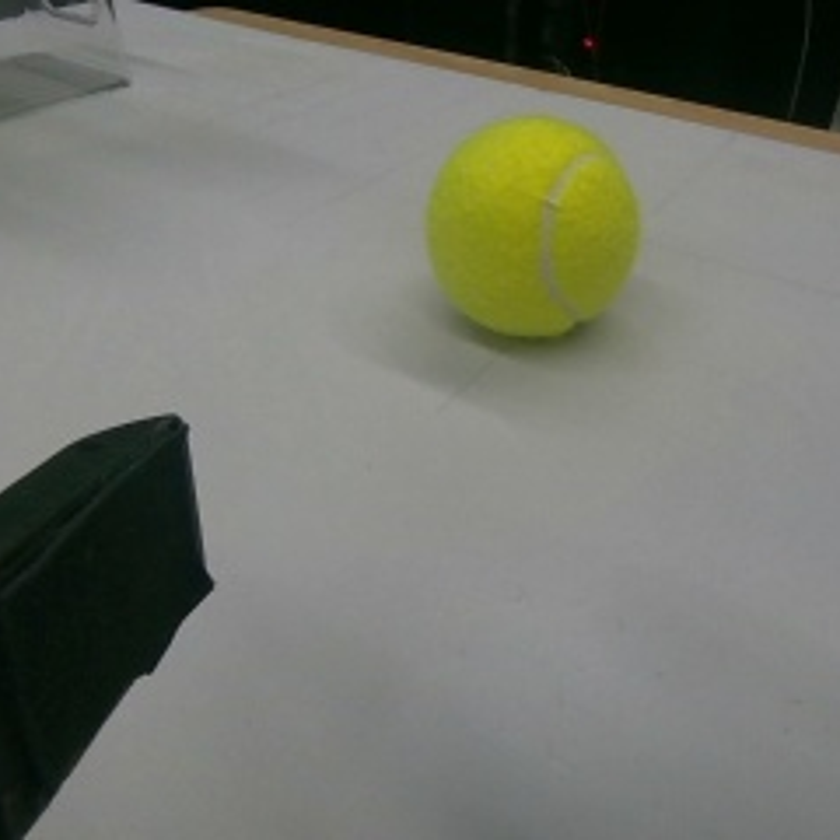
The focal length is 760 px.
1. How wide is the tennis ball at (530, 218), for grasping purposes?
0.061 m.
